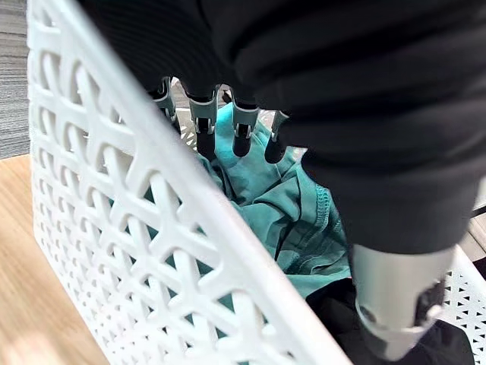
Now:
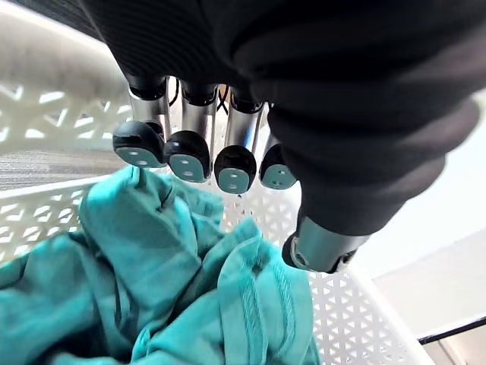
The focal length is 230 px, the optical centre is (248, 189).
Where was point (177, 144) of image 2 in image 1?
moved
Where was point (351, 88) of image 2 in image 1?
on the gripper
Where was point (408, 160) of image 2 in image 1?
on the gripper
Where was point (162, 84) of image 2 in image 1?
on the gripper
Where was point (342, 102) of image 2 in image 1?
on the gripper
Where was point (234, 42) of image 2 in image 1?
on the gripper
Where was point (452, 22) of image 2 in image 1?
on the gripper
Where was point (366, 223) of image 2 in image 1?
on the gripper
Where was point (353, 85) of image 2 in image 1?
on the gripper
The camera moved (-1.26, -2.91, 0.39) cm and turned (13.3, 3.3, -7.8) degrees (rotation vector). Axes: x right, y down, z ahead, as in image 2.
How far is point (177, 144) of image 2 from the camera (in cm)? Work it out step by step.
Same point in image 1: it moved, so can't triangulate
Depth: about 10.9 cm
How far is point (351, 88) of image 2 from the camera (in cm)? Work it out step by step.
Same point in image 1: it moves with the camera, so can't triangulate
Depth: about 4.6 cm
